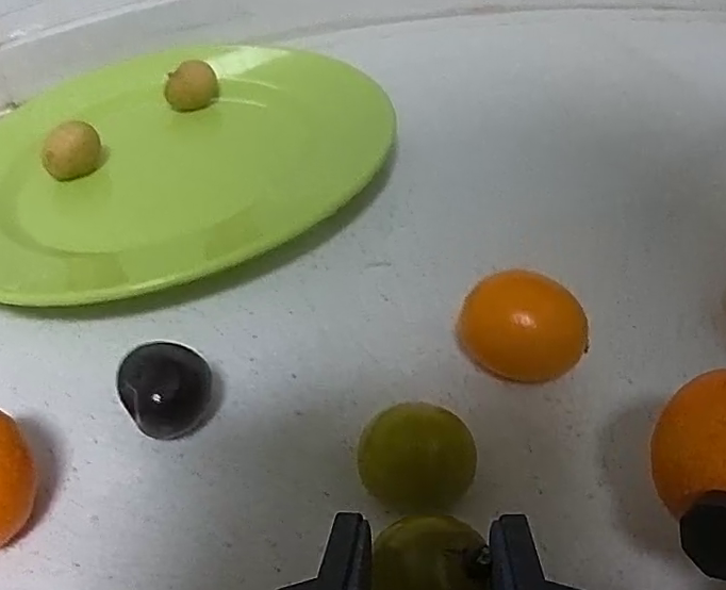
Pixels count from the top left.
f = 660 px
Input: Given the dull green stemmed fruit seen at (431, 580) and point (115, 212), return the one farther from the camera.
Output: Point (115, 212) lies farther out.
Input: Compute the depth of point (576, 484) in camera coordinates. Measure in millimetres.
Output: 162 millimetres from the camera.
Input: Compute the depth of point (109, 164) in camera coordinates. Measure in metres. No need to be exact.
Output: Point (109, 164) sits about 0.29 metres away.
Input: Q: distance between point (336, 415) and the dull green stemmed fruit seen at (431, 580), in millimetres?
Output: Straight line: 77 millimetres.
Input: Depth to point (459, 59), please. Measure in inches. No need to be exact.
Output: It's about 15 inches away.
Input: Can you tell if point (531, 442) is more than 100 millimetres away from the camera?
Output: yep
